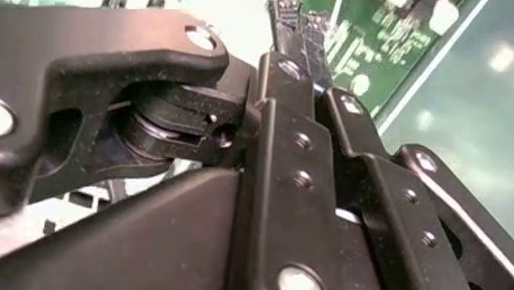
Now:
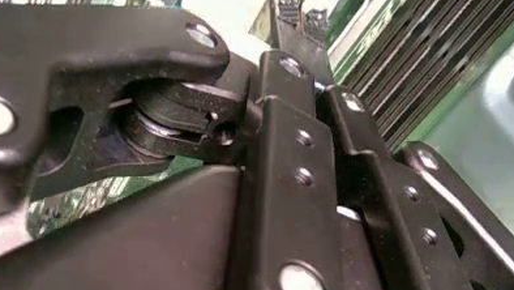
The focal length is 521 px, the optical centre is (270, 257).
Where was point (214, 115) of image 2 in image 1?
moved
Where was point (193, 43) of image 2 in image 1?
moved
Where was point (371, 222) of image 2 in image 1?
on the gripper
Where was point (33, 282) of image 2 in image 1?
on the gripper
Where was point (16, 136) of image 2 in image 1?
on the gripper
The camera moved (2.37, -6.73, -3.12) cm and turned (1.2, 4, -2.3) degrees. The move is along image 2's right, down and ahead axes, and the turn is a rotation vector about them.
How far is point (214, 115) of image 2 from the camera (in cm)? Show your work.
Match in image 1: it moved, so can't triangulate
Estimated depth ≈ 12.0 cm
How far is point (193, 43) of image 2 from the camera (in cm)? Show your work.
Match in image 1: it moved, so can't triangulate
Estimated depth ≈ 11.1 cm
